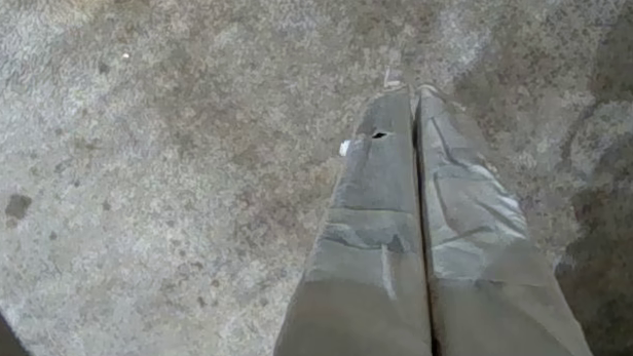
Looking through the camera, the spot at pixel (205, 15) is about 52 cm away.
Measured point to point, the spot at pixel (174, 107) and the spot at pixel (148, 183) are 7 cm apart.
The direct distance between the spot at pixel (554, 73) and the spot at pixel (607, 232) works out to 14 cm.
